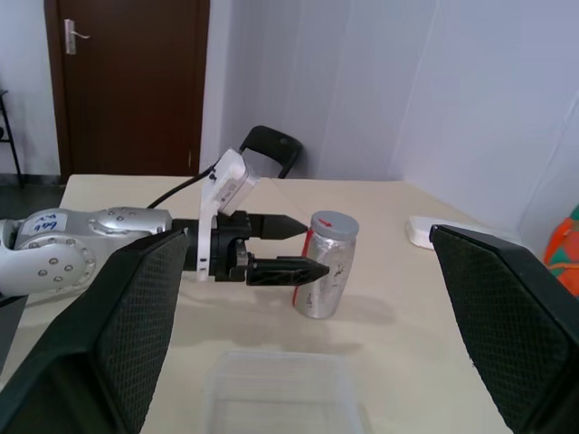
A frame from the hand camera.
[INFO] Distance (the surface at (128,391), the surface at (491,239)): 8.2 cm.
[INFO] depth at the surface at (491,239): 8.1 cm.
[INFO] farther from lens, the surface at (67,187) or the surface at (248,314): The surface at (67,187).
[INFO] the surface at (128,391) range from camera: 6.4 cm.
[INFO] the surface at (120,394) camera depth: 6.2 cm.
